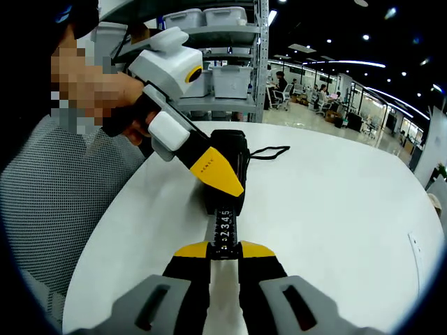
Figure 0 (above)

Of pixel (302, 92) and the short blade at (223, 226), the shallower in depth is the short blade at (223, 226).
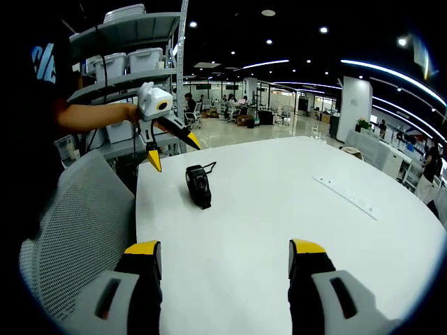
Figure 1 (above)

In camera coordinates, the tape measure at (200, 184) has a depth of 34.2cm.
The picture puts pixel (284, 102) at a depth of 548.1cm.
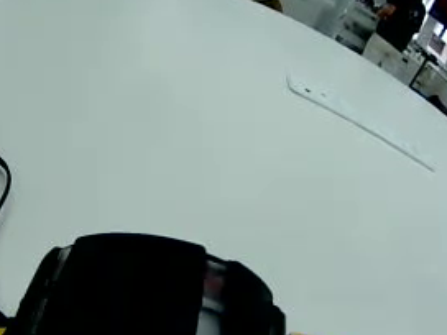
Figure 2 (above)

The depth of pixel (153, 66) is 35.0cm.
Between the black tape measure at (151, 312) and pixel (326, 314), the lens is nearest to the black tape measure at (151, 312).
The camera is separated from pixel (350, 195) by 32.2cm.
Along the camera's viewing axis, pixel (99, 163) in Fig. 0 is 19.3cm out.
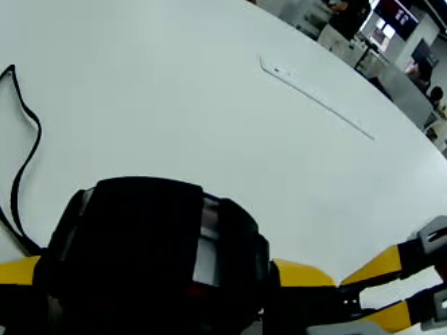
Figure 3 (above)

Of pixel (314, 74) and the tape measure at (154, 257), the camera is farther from pixel (314, 74).
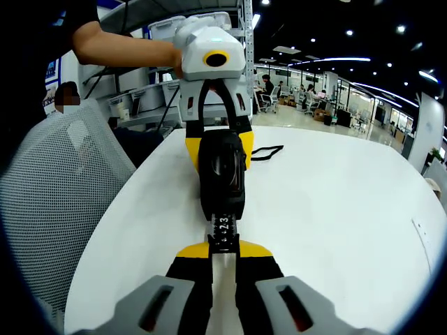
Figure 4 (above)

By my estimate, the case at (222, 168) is 13.2cm from the camera.
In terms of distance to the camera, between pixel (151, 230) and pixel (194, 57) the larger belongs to pixel (151, 230).
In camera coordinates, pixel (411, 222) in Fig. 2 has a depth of 34.3cm.
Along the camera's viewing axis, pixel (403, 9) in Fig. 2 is 248.6cm out.
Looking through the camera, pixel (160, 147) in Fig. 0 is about 13.6cm away.
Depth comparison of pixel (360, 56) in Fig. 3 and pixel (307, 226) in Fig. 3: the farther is pixel (360, 56) in Fig. 3.
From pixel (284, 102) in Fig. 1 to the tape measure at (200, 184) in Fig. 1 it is 648.8cm.
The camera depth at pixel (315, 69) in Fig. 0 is 420.5cm.
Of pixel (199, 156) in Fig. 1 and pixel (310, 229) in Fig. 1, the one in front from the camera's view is pixel (310, 229) in Fig. 1.
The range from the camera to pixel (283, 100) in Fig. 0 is 343.2cm.
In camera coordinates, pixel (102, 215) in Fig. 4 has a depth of 18.3cm.
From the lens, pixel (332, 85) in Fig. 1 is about 401.5cm away.
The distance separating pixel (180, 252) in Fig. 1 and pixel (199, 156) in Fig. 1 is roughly 45.2cm.
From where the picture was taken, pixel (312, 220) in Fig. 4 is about 15.5cm away.
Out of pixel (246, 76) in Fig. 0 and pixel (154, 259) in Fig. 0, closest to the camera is pixel (154, 259) in Fig. 0.
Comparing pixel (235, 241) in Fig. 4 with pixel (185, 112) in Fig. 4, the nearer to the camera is pixel (235, 241) in Fig. 4.
